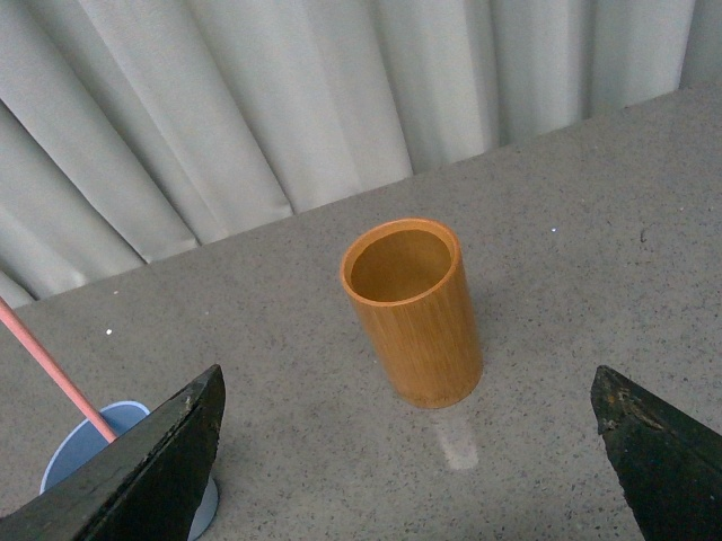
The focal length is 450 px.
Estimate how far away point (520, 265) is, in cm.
43.3
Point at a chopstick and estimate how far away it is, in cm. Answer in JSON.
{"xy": [50, 365], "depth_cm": 29.2}
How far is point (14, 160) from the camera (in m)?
0.510
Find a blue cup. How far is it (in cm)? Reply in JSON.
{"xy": [77, 453], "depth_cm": 30.2}
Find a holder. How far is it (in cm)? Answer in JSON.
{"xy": [413, 316], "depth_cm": 28.3}
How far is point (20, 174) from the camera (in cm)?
52.1
